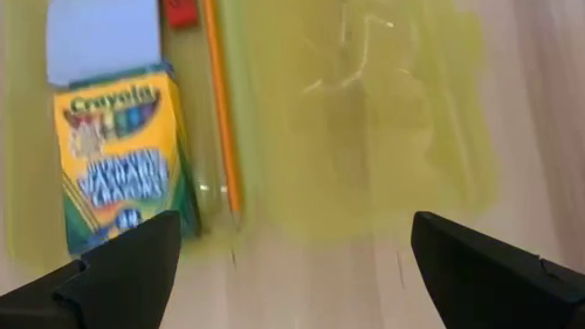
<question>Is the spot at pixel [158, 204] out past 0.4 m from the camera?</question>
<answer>no</answer>
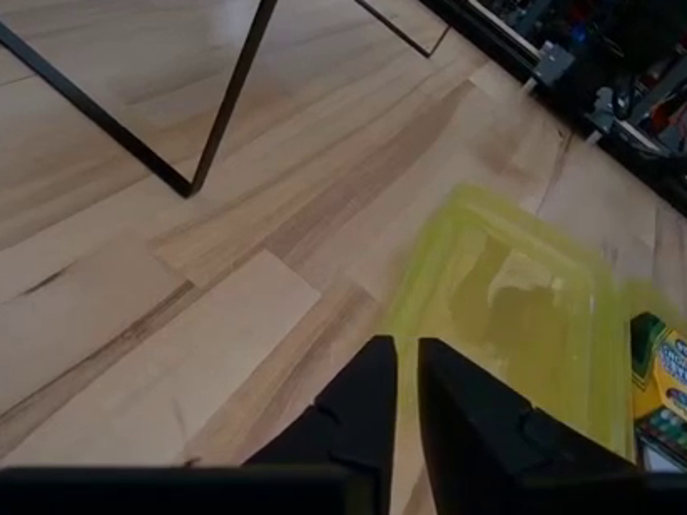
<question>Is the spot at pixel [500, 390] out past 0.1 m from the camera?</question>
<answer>no</answer>
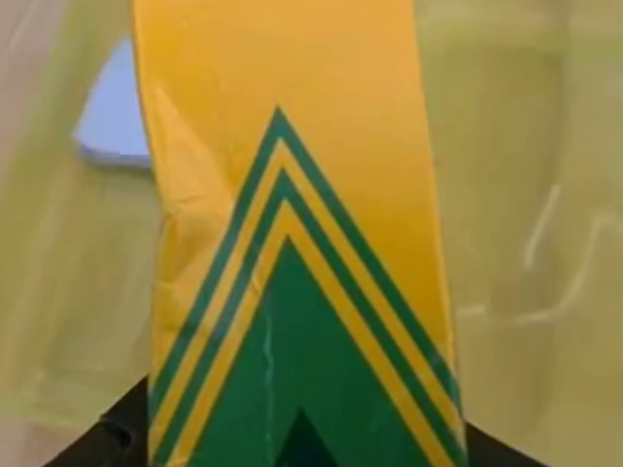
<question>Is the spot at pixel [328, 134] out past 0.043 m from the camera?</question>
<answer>yes</answer>
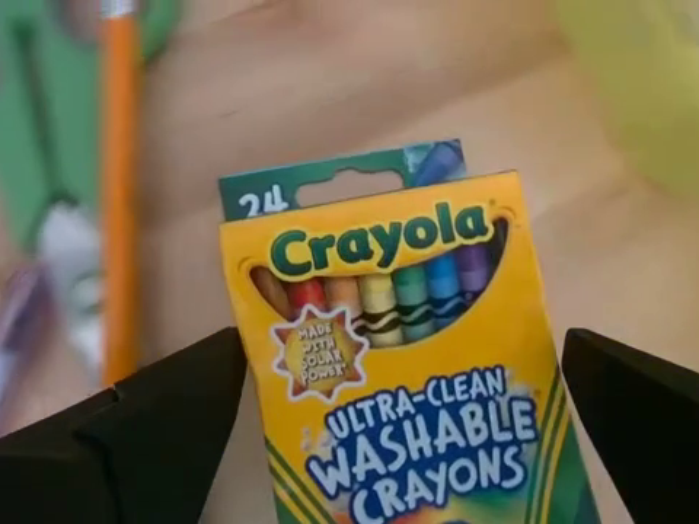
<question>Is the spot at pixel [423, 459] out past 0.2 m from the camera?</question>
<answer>no</answer>
